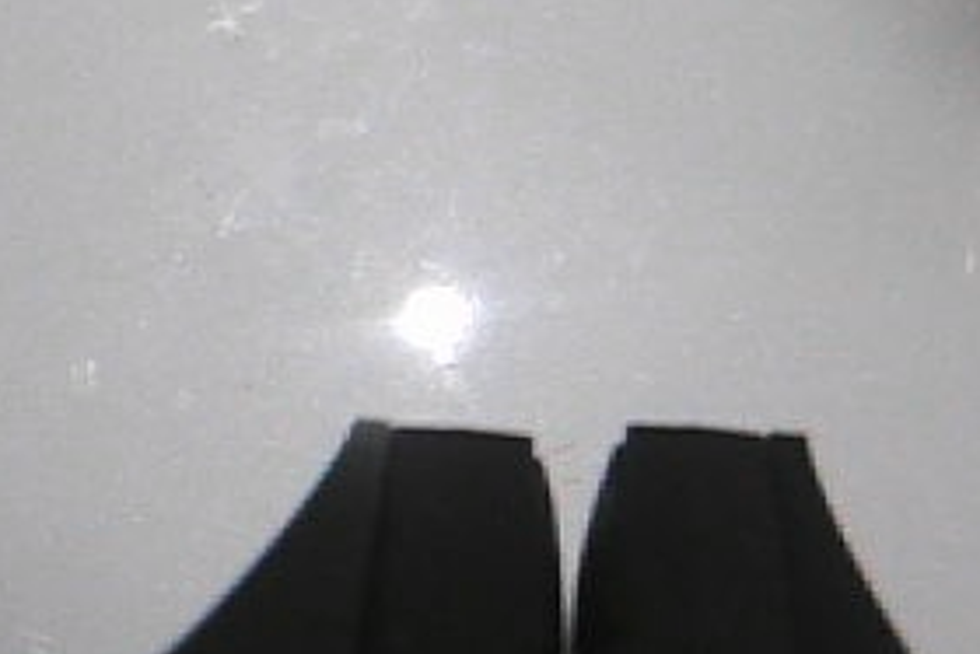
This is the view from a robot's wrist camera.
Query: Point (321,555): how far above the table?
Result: It's 22.9 centimetres up.
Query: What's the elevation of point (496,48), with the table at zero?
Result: It's 0.0 centimetres up.
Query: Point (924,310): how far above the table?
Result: Its height is 0.0 centimetres.
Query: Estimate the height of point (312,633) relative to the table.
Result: It's 23.4 centimetres up.
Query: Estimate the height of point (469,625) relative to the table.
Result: It's 23.0 centimetres up.
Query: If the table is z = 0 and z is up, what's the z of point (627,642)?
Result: It's 23.0 centimetres up.
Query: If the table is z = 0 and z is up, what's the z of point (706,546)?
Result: It's 22.4 centimetres up.
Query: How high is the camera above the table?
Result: The camera is at 31.8 centimetres.
